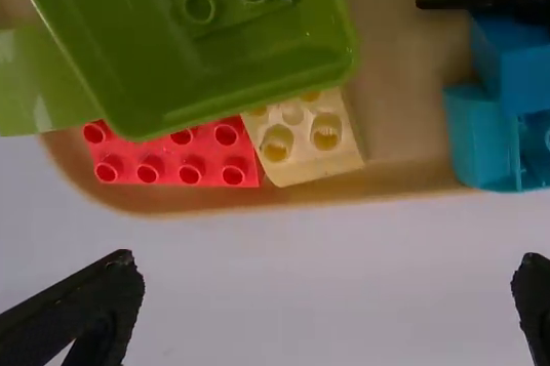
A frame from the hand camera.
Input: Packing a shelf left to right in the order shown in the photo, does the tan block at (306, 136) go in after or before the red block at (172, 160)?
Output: after
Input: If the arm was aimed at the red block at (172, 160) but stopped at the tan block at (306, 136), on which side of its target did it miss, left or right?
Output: right
